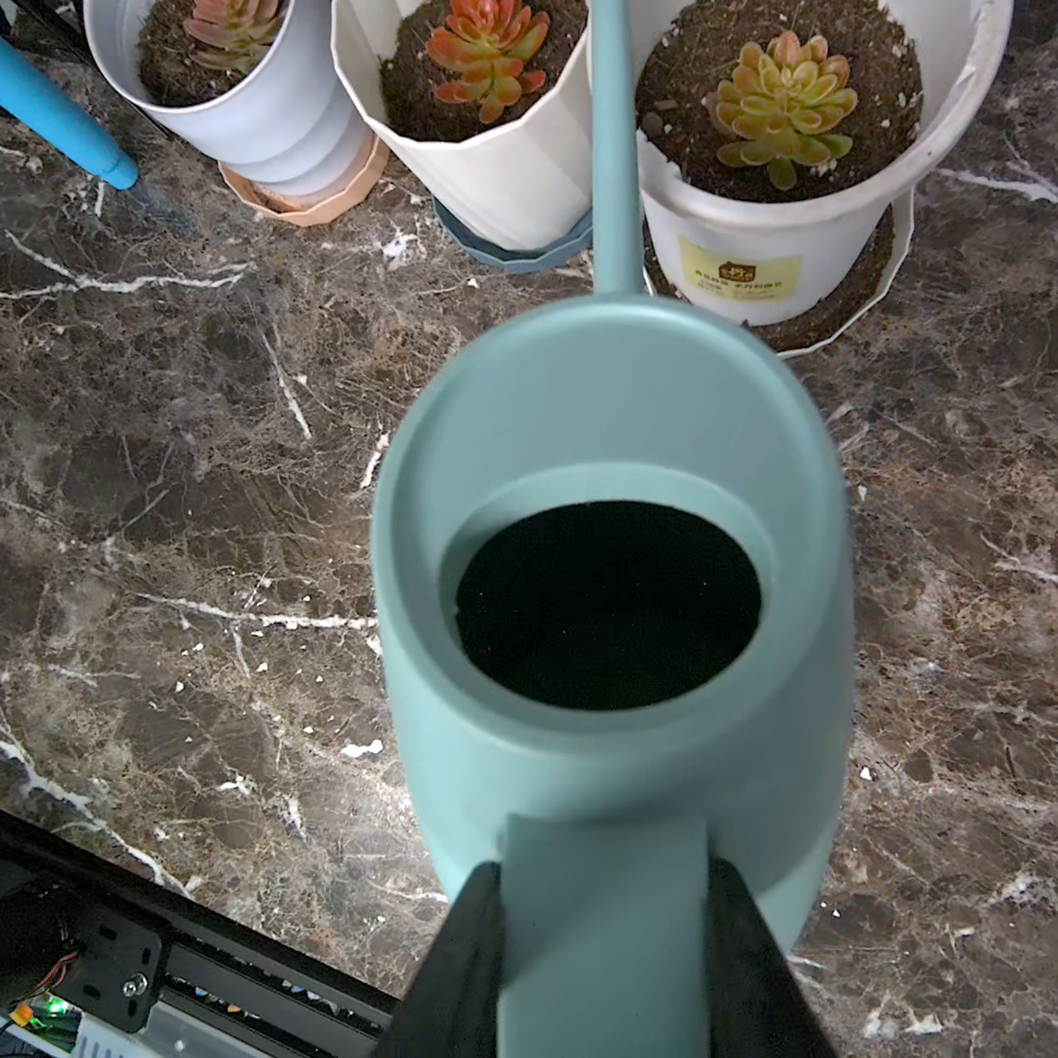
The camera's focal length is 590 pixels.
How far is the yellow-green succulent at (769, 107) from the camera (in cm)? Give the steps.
Actual span ≈ 5.9 cm
Edges: (716, 123), (845, 86)
Span in the image = √((845 − 716)² + (123 − 86)²) = 134 px
Distance from the camera = focal length × actual span / span in the image = 590 × 5.9 / 134 = 26.0 cm
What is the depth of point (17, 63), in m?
0.37
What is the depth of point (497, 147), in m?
0.28
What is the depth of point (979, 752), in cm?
34.5
